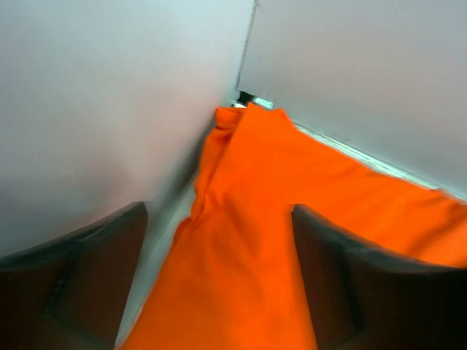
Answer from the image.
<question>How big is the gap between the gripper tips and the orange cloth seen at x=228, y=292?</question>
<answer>Approximately 8.8 centimetres.</answer>
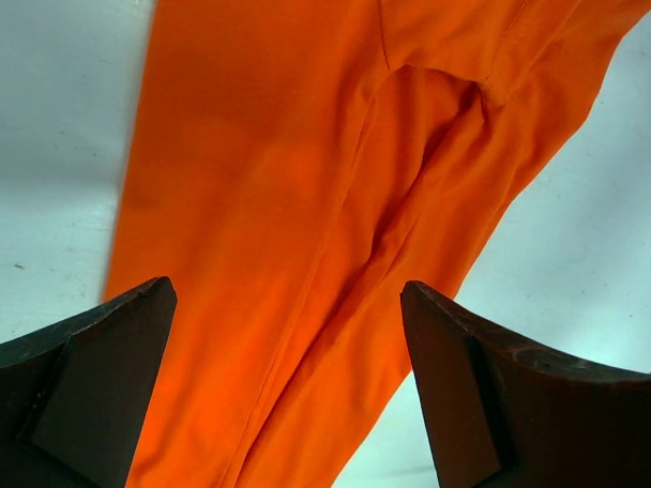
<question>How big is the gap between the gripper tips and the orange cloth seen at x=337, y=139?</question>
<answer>Approximately 8.2 centimetres.</answer>
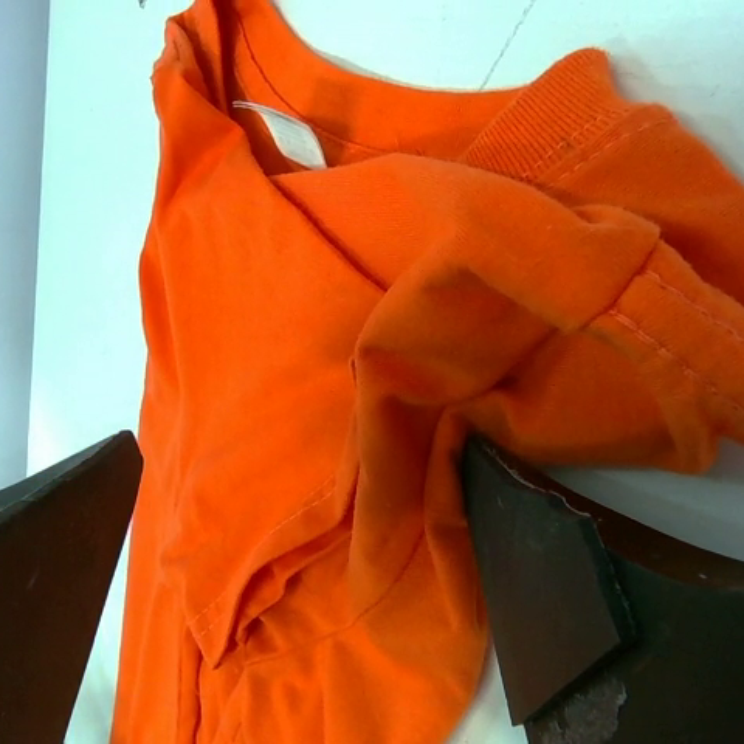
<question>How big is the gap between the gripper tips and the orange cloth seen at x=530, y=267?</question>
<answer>Approximately 7.0 centimetres.</answer>
